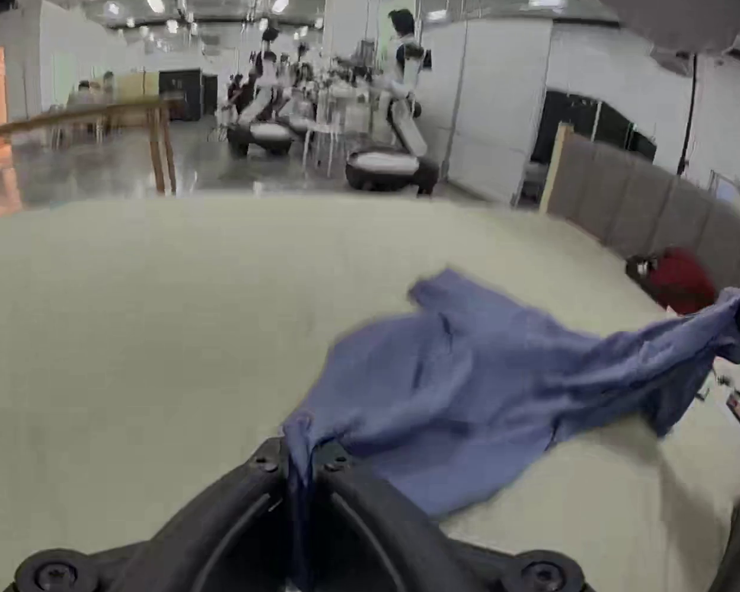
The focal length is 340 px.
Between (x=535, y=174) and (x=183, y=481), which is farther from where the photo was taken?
(x=535, y=174)

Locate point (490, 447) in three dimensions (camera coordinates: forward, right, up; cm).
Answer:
(28.6, 11.7, -13.8)

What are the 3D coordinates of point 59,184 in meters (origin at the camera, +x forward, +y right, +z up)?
(2.247, -3.046, 1.168)

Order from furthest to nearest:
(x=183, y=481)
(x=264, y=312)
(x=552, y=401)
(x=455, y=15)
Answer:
1. (x=455, y=15)
2. (x=264, y=312)
3. (x=552, y=401)
4. (x=183, y=481)

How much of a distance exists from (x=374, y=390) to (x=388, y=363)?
0.135ft

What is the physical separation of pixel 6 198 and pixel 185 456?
3871 mm

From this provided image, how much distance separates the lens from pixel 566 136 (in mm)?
1110

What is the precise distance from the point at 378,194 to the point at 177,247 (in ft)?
6.935

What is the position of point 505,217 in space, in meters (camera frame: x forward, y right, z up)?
(1.071, 0.462, 0.257)

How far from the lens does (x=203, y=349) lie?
13.30 inches

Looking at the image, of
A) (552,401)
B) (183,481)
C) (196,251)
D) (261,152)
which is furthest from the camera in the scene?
(261,152)

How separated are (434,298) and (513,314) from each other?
124mm

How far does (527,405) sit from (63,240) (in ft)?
2.775

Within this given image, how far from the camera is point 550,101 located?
11.853 ft

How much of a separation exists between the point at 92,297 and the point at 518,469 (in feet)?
1.860

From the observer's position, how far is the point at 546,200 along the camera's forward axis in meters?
1.263

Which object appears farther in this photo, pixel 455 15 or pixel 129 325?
pixel 455 15

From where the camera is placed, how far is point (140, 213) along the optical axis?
0.650 meters

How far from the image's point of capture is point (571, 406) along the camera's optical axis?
0.329 m

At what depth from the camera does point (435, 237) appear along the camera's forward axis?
775mm

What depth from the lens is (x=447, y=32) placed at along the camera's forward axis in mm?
2857

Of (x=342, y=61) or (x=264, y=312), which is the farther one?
(x=342, y=61)

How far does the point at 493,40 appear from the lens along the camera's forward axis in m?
2.420
